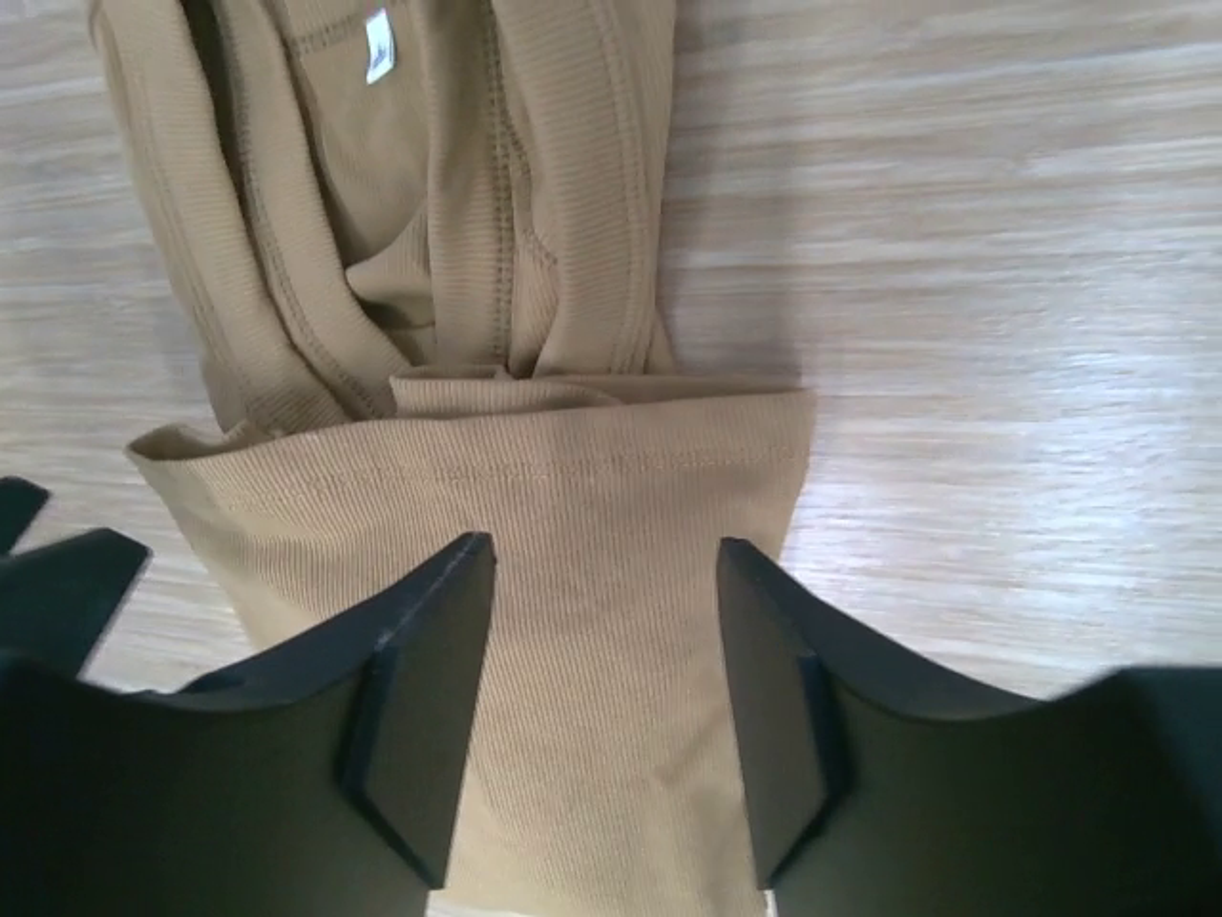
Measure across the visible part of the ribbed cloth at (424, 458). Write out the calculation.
Physical size: about 18.5 cm
Opposite edges: (134, 458), (806, 458)
Size in the image = 806 - 134 = 672 px
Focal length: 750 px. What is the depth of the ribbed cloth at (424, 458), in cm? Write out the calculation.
Depth = focal length * physical size / size in the image = 750 * 18.5 / 672 = 20.6 cm
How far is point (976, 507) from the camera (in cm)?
19.0
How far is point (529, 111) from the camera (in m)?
0.165
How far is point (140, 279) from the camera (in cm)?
24.7
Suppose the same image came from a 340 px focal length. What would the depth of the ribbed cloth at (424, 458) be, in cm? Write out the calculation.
Depth = focal length * physical size / size in the image = 340 * 18.5 / 672 = 9.4 cm
